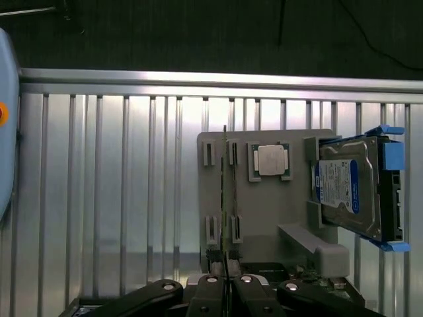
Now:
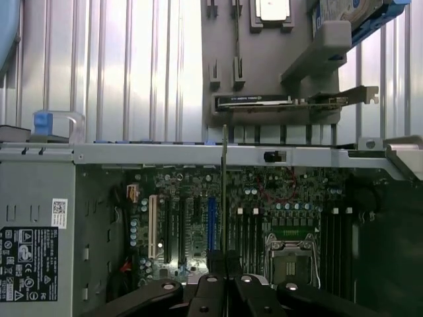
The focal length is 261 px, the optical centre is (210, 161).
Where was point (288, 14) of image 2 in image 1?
[287, 168]
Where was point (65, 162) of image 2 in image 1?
out of view
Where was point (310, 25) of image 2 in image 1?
[310, 174]
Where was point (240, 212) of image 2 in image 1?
out of view
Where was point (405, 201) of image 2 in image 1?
out of view
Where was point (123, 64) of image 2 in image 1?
[119, 215]
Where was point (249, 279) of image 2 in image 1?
on the gripper
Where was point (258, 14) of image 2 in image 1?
[256, 169]
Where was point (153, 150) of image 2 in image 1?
out of view
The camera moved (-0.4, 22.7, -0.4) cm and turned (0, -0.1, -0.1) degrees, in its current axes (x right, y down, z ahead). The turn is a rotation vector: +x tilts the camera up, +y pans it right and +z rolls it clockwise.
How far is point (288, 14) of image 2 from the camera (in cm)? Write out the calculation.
Match in image 1: (287, 168)
Lens distortion: small
Without the rotation = (287, 168) rotated by (0, 0.1, 0.1) degrees = (287, 168)
Parallax in y = 168 - 14 = 154 px
Pixels from centre = 168 - 161 = 7 px
Depth = (focal length * move down - pixels from centre * move ahead) / parallax = (261 * 22.7 - 7 * (-0.4)) / 154 = (5924.7 - (-2.8)) / 154 = 5927.5 / 154 = 38.5 cm
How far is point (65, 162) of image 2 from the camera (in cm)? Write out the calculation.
Match in image 1: out of view, so can't triangulate
Depth ~ 22.2 cm
